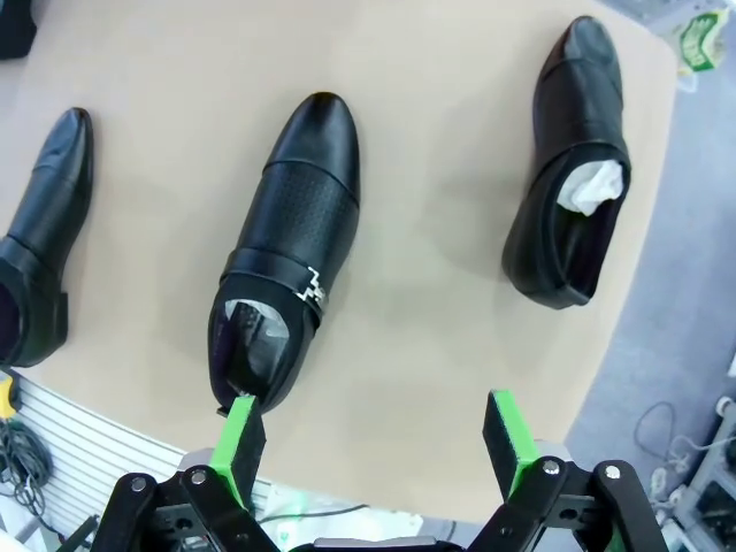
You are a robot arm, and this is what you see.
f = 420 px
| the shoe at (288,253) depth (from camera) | 297 millimeters |
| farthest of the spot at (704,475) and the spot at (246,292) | the spot at (704,475) |
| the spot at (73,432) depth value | 577 millimeters |
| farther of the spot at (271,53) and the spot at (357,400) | the spot at (357,400) |
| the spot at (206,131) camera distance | 349 millimeters |
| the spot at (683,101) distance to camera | 1133 millimeters |
